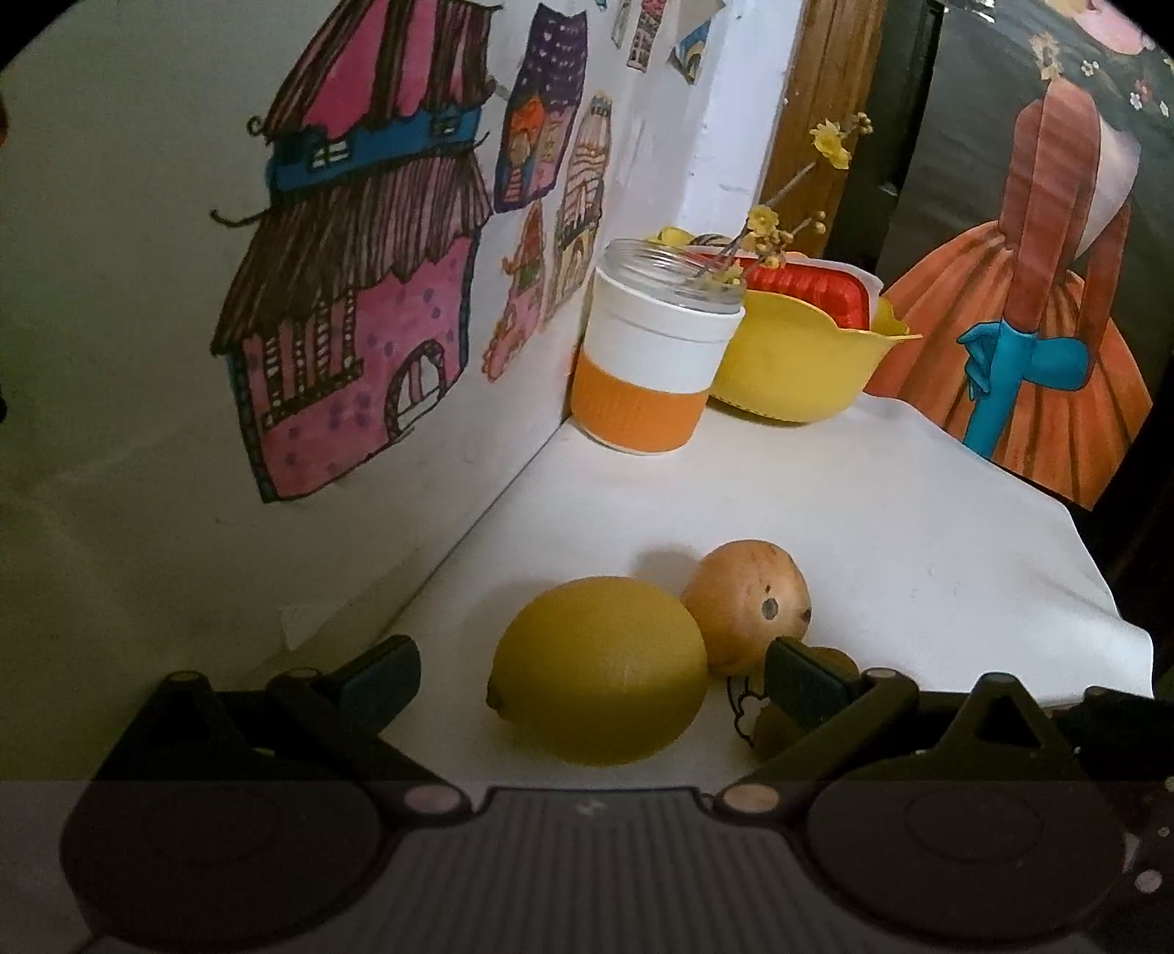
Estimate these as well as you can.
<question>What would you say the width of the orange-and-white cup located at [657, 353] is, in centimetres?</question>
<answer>7.6 cm.</answer>
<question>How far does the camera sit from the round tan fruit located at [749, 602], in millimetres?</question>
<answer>178 mm.</answer>
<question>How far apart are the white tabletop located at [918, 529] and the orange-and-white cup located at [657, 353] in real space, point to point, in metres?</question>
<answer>0.214 m.</answer>
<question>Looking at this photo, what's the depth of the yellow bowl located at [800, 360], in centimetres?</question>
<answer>32.2 cm.</answer>
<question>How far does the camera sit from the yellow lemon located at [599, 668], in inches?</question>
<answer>5.0 in.</answer>
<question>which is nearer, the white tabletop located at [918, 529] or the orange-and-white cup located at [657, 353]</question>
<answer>The orange-and-white cup.</answer>
